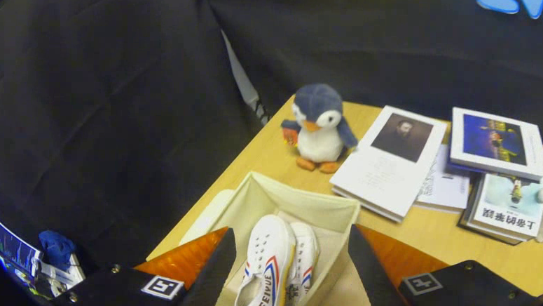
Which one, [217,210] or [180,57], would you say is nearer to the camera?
[217,210]

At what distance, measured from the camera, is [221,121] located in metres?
1.108

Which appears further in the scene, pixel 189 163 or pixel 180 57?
pixel 189 163

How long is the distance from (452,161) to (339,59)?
20.33 inches

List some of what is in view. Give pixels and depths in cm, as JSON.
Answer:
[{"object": "plush penguin", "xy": [318, 127], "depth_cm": 44.3}, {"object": "open storage box", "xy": [326, 210], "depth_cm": 35.0}, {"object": "table", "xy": [466, 245], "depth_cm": 28.7}]

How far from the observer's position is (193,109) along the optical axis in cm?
97.1

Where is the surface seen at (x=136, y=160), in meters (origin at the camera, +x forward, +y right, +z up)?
(0.834, -0.555, -0.041)

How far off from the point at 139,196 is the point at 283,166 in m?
0.686

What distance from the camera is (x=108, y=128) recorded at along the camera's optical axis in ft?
2.307

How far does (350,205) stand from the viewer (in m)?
0.301

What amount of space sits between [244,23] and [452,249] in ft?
3.463

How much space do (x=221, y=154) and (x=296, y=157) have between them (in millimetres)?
628

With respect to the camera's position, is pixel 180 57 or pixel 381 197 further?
pixel 180 57

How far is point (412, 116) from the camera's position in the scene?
492 millimetres

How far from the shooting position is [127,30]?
603 millimetres

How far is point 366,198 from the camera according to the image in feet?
1.269

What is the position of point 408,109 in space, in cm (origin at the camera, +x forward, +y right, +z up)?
(63.9, 44.4, 16.0)

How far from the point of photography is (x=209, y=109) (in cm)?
103.3
